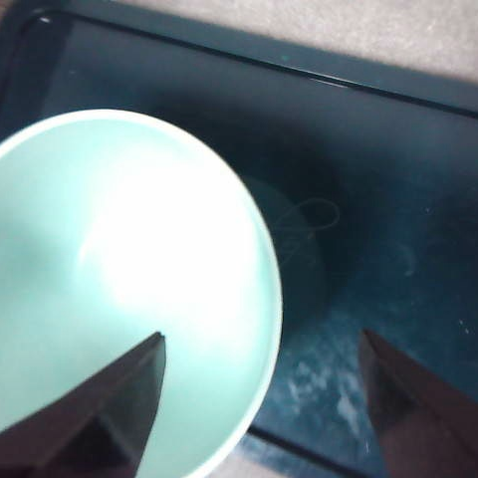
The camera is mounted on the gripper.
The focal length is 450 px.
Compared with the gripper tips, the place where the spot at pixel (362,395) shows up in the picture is lower.
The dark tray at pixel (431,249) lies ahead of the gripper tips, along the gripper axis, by 5.4 cm.
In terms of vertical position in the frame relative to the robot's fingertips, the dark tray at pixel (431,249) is further up.
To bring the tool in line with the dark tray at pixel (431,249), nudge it right.
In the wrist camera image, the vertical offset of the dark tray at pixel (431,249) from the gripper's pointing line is 0.6 cm up.
